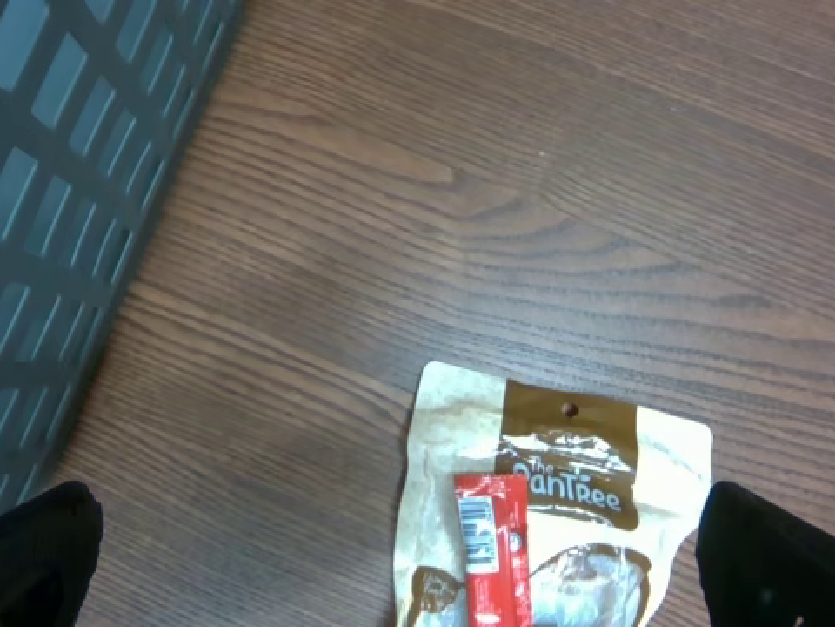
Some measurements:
Q: Relative to my fingertips, how far to the side is the red stick pack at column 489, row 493?
(1) 46 millimetres to the left
(2) 46 millimetres to the right
A: 2
Q: quick check: the snack bag at column 614, row 460 left or right of the tool tip
(1) left
(2) right
A: 2
Q: Report the depth value at the red stick pack.
(1) 543 millimetres
(2) 261 millimetres
(3) 1130 millimetres
A: 2
